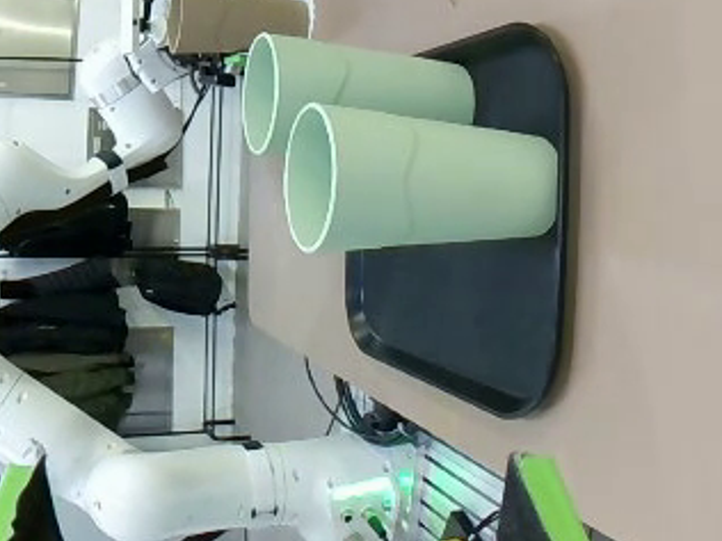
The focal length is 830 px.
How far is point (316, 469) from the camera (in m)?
1.014
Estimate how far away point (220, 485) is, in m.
0.974
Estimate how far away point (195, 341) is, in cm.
450.6
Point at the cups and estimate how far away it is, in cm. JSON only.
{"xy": [414, 176], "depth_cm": 45.4}
